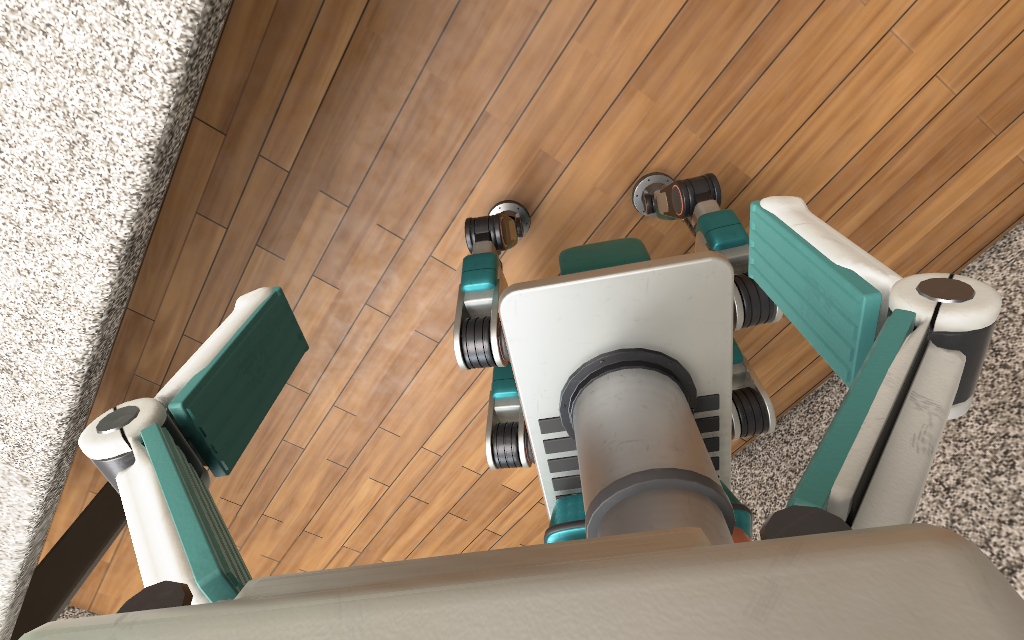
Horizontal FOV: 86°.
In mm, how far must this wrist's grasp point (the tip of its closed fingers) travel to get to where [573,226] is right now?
1096

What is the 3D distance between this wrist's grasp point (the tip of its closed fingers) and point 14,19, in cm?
40.1

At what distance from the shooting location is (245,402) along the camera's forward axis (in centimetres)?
14.6

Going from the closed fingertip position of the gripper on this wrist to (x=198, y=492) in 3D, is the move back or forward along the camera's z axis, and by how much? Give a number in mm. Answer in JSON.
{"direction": "back", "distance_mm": 63}

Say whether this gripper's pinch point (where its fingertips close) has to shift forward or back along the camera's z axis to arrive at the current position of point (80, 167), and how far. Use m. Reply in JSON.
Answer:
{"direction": "forward", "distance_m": 0.222}

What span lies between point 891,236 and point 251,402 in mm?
1460

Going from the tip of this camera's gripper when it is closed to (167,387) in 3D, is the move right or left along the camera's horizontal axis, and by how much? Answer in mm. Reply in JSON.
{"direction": "left", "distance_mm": 83}

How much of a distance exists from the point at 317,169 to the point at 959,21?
129.0cm

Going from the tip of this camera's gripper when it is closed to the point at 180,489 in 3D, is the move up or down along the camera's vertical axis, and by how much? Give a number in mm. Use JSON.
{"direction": "down", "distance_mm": 44}

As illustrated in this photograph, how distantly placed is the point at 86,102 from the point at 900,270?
1.519m

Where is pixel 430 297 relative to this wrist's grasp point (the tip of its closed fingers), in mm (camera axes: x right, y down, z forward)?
(-200, -42, 1167)

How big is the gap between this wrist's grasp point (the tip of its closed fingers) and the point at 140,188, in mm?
373

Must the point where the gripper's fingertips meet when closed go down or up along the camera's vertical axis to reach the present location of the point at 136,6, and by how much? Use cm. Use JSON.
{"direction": "up", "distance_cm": 18.3}

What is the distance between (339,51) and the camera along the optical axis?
1058 millimetres

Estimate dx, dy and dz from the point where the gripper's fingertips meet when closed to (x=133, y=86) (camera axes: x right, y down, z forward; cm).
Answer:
(-25.4, -14.4, 19.3)

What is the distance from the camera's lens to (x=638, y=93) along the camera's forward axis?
1092 mm

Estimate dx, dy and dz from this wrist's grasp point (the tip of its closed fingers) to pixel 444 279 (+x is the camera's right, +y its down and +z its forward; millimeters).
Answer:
(-163, -85, 1141)

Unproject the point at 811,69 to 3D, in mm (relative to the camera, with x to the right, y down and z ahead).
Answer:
(586, -490, 1067)

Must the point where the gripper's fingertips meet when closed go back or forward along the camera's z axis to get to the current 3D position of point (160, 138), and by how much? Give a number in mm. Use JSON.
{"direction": "forward", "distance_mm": 217}

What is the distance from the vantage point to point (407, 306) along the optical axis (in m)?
1.353
